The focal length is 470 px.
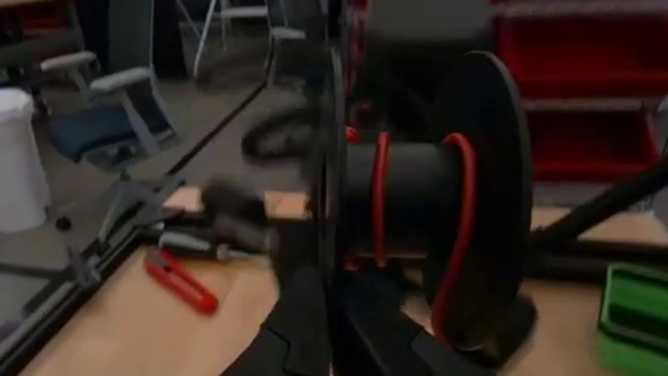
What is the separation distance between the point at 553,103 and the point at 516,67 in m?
0.187

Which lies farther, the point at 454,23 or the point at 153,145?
the point at 153,145

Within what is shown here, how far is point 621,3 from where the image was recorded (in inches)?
70.91

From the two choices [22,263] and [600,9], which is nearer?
[600,9]

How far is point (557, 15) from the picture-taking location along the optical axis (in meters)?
1.813

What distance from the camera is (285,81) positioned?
3.124m

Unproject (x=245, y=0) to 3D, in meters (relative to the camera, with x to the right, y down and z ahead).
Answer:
(-0.967, -2.011, 5.061)

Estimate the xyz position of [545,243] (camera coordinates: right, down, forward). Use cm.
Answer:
(24.1, 6.5, 55.7)

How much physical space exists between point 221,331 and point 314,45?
9.011ft

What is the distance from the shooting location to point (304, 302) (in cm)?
8.3

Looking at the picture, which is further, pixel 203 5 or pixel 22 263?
pixel 203 5

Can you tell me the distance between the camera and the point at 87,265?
559mm

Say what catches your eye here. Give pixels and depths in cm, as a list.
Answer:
- dark spool [418,214]: 11.7 cm

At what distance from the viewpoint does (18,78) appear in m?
3.364

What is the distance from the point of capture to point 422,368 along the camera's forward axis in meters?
0.062

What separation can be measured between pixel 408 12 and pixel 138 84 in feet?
6.142

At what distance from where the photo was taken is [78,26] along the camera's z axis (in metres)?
3.465

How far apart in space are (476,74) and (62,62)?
246.5 centimetres
